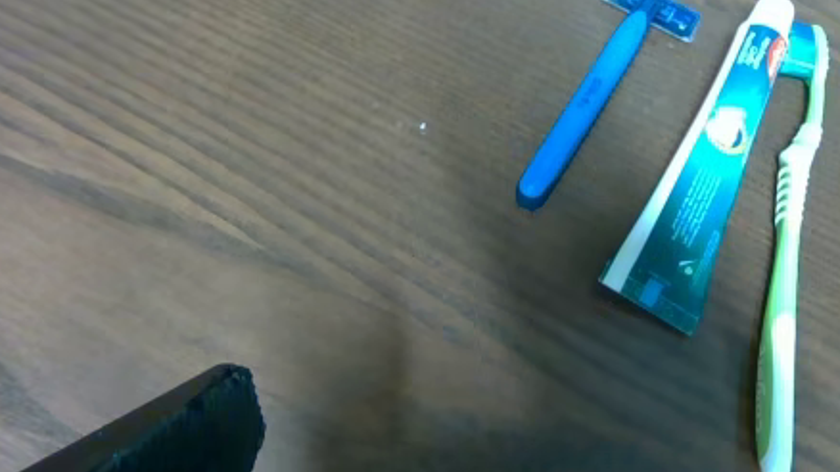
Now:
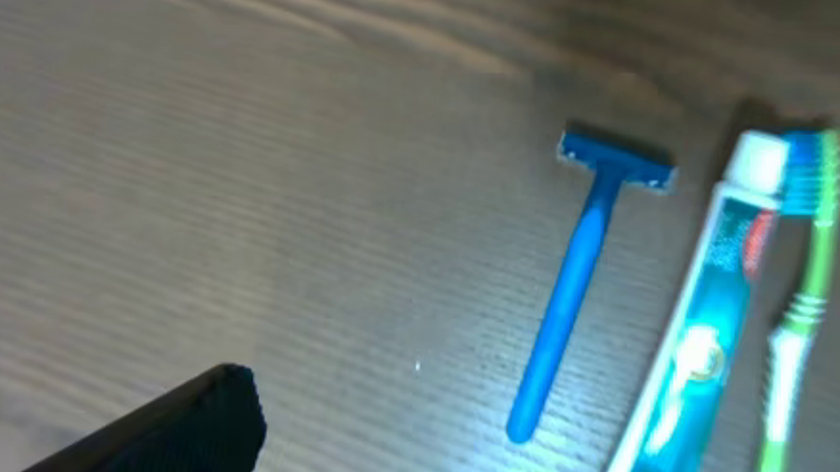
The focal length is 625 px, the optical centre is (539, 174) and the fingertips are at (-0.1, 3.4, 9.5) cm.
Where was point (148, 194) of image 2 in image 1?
out of view
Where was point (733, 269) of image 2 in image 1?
[759, 69]
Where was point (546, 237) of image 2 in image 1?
[577, 50]
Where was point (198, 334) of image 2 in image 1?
[167, 49]
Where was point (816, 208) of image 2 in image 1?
[813, 66]
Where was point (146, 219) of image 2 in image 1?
out of view
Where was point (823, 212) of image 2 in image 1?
[819, 69]
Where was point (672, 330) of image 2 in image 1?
[704, 109]
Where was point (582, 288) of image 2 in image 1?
[622, 69]
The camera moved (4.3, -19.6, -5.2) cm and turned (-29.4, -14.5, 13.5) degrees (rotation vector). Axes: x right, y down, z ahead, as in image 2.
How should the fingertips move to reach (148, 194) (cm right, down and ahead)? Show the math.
Same point in image 1: out of view, so can't triangulate
Estimated depth ≈ 26.1 cm
Right of the camera ≈ -16.5 cm
Down from the camera ≈ 0.9 cm
Offset = (right, down, depth) - fingertips = (-16.5, 0.9, 26.1) - (-0.1, 3.4, 9.5) = (-16.4, -2.5, 16.6) cm
Between the fingers? no
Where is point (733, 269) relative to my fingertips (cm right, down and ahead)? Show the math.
Same point in image 1: (759, 69)
Lens distortion: small
With the camera's turn undone = (759, 69) rotated by (29.4, 14.5, -13.5) degrees = (976, -495)
Shift in y = -495 - 269 = -764 px
Pixels from centre = -495 - 174 = -669 px
Depth = (focal length * move down - pixels from centre * move ahead) / shift = (625 * (-19.6) - (-669) * (-5.2)) / (-764) = (-12250 - 3478.8) / (-764) = -15728.8 / (-764) = 20.6 cm
Right of the camera = (x - centre x) * depth / focal length = (733 - 539) * 20.6 / 625 = 6.4 cm
Down from the camera = (y - centre y) * depth / focal length = (269 - 174) * 20.6 / 625 = 3.1 cm
Offset = (right, down, depth) - fingertips = (6.4, 3.1, 20.6) - (-0.1, 3.4, 9.5) = (6.5, -0.3, 11.1) cm
Between the fingers? no
